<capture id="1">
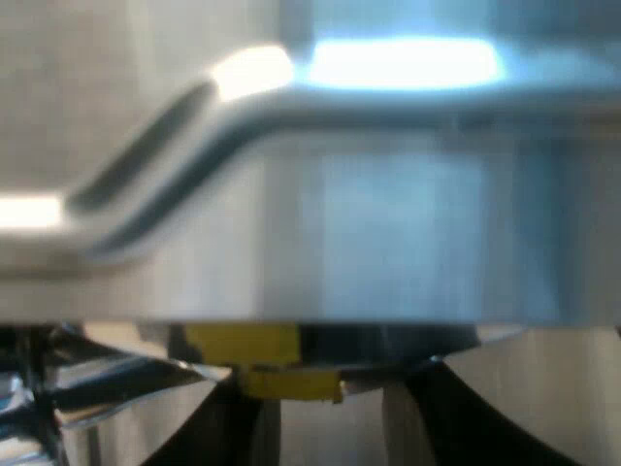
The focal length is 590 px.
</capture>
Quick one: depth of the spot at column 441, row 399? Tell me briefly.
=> 8.2 centimeters.
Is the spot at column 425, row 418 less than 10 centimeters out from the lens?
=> yes
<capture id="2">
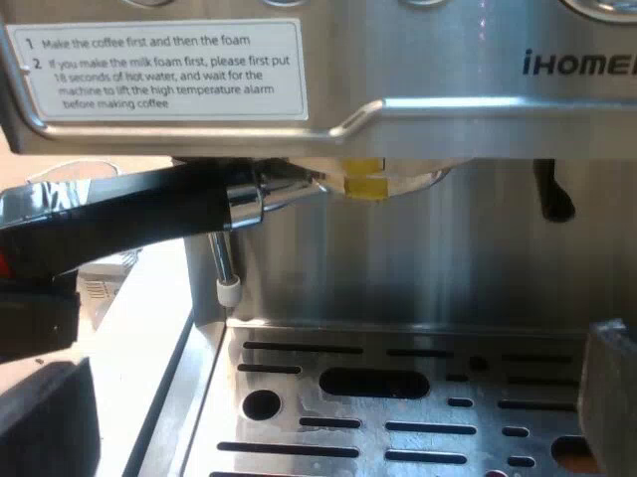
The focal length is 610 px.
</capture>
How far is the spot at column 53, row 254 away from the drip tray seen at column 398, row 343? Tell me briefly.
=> Looks like 19.3 centimeters.
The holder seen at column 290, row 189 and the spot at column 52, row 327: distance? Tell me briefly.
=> 9.5 centimeters
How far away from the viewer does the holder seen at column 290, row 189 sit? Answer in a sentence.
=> That's 23.0 centimeters.
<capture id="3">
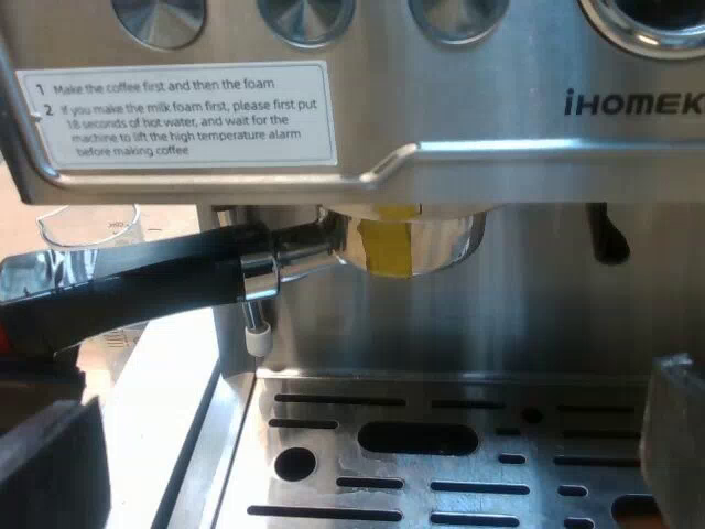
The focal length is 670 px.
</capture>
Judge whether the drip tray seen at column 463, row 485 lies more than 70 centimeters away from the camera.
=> no
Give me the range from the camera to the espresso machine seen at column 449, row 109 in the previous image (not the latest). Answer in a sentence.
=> The depth is 14.7 centimeters.
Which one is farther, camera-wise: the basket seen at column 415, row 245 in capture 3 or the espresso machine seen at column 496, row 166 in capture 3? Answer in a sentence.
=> I think the basket.
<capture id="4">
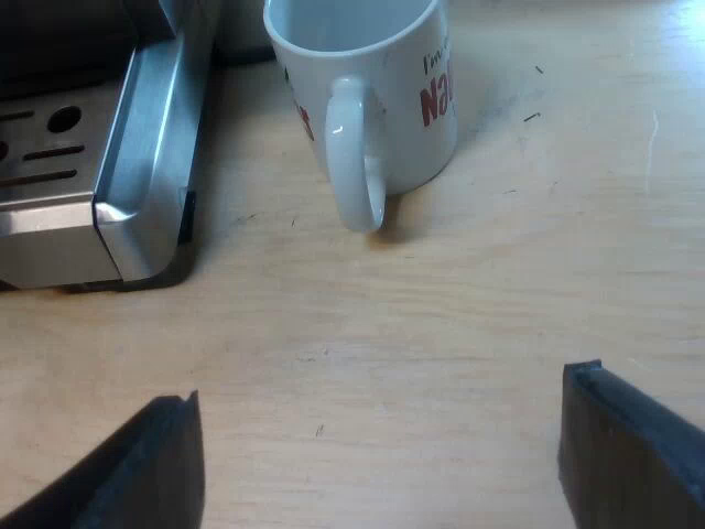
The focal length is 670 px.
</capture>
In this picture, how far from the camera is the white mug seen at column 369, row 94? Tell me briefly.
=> Estimated at 28.2 centimeters.
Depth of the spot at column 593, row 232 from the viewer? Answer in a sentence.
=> I'd estimate 31.1 centimeters.
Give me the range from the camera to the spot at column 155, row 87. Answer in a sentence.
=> It's roughly 34.4 centimeters from the lens.
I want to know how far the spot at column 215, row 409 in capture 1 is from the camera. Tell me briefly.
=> Depth: 8.3 centimeters.
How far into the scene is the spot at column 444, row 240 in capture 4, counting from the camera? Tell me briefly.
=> Roughly 32.5 centimeters.
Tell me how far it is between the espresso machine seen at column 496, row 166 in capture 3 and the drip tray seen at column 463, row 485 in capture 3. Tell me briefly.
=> Somewhere around 18.4 centimeters.
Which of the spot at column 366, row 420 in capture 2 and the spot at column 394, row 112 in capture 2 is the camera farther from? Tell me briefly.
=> the spot at column 366, row 420 in capture 2
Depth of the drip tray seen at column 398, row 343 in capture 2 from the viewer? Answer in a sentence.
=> The camera is 33.3 centimeters from the drip tray seen at column 398, row 343 in capture 2.
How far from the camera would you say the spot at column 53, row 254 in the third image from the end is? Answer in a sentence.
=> The depth is 19.7 centimeters.
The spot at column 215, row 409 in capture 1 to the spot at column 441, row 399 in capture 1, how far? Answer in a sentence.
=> They're about 3.1 centimeters apart.
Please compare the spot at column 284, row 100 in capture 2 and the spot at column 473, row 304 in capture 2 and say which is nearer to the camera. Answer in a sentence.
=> The spot at column 284, row 100 in capture 2 is in front.
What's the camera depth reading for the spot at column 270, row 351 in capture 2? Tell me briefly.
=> Roughly 33.2 centimeters.
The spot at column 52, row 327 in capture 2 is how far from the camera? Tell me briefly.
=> Close to 20.3 centimeters.
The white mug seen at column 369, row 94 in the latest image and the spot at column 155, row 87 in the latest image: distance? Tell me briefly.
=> Straight line: 12.6 centimeters.
